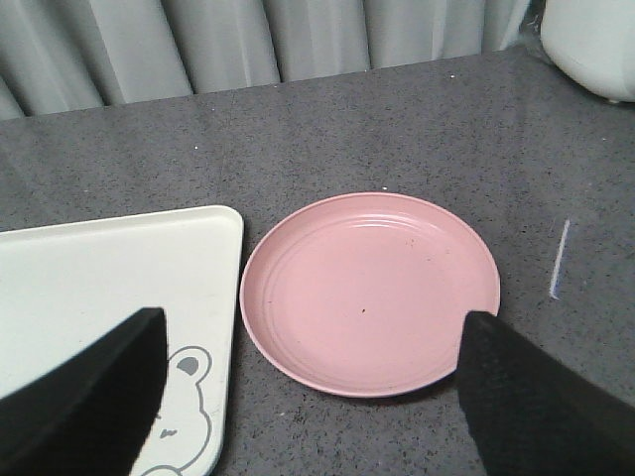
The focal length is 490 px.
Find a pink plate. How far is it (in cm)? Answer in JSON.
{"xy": [360, 288], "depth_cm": 40.6}
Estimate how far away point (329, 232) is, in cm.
45.2
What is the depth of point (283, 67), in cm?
71.0
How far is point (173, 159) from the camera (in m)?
0.60
